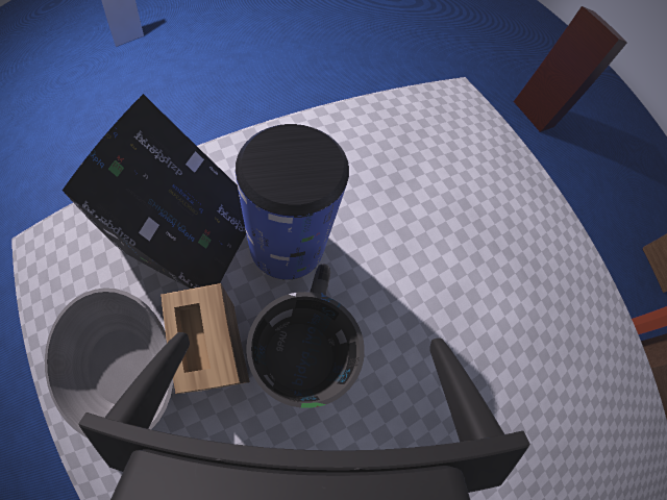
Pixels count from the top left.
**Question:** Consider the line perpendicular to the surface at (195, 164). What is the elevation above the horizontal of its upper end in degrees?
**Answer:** 44

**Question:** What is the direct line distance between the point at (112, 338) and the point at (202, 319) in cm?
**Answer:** 11.6

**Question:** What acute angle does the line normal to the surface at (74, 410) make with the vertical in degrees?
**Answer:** 60

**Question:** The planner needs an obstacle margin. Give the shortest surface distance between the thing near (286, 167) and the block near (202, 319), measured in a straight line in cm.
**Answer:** 3.7

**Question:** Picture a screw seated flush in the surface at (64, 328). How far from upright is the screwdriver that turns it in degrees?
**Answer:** 63

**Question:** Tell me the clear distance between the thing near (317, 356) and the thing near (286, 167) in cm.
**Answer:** 0.9

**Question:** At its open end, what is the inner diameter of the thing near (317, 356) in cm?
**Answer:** 6.5

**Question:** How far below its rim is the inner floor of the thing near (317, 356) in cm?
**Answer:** 6.8

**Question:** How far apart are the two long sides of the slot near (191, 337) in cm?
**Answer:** 1.8

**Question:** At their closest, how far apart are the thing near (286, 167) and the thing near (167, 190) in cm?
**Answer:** 0.6

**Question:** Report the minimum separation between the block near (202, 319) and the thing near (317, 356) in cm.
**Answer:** 0.9

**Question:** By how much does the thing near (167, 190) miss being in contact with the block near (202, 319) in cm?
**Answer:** 0.9

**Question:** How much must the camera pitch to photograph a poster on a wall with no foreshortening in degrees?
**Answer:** 66

